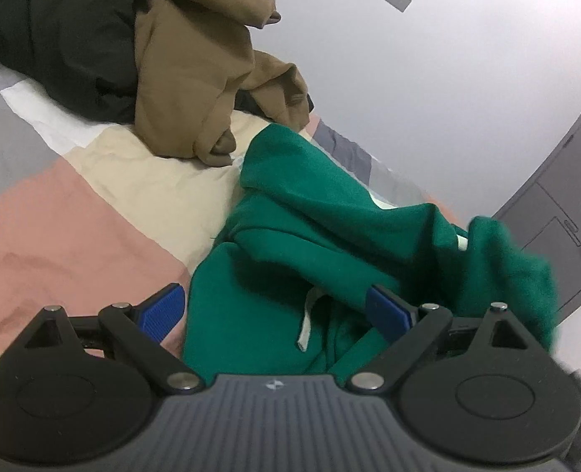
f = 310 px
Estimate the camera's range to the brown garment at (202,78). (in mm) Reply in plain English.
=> It's about 369 millimeters away.
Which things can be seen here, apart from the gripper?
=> There is a green cloth item with a white strip, a brown cloth item, a black cloth item, a colour-blocked cover and a pale wall.
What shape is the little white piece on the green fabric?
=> It is a thin, narrow strip.
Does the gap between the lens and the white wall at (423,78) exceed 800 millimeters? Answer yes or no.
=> Yes
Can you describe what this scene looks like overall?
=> Some clothes or other cloth items lie on a surface covered with fabric in blocks of muted colour, with a pale wall behind. A green piece is crumpled in the middle, while brown and black pieces are bunched toward the back. The black gripper with blue pads reaches in from the bottom of the view.
